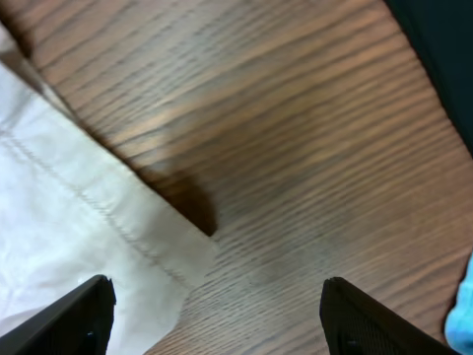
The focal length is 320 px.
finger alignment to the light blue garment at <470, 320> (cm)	16 right / 10 down
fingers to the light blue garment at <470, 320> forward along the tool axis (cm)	8
